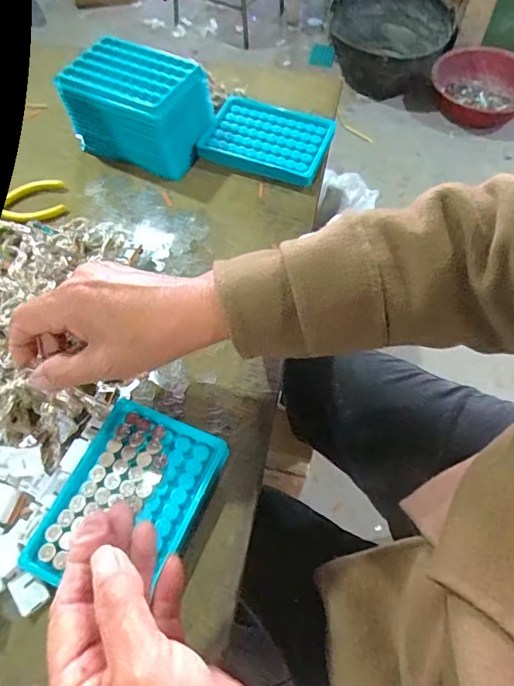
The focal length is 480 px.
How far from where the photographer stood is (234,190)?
504 millimetres

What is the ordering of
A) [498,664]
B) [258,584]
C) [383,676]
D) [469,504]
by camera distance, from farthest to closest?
[258,584] → [383,676] → [469,504] → [498,664]

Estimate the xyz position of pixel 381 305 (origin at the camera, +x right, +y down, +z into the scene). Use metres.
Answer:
(0.077, -0.023, 0.295)

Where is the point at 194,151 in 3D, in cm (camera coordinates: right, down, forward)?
(-6.7, -20.6, 51.1)

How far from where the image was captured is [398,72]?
5.254ft

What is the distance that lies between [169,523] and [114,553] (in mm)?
108

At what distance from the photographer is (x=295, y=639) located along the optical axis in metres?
0.457

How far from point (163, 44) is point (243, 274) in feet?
6.701

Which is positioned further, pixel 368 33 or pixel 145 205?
pixel 368 33

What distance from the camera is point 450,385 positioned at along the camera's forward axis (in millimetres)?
482

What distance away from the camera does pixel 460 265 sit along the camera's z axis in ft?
0.951

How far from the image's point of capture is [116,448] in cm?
35.2

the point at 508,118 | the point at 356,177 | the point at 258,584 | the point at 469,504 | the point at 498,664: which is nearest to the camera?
the point at 498,664

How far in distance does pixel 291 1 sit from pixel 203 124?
5.930 ft

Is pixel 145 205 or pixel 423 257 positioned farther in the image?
pixel 145 205

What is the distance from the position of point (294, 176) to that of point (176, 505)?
0.343 m

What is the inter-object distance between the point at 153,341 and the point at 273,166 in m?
0.292

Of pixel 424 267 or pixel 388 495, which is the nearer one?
pixel 424 267

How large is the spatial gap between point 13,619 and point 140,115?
16.92 inches

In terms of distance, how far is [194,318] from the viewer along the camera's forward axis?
0.954ft

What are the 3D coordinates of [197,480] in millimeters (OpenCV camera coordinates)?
(-43, 100, 345)

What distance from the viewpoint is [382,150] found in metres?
1.560

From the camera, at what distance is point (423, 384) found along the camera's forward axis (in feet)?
1.568
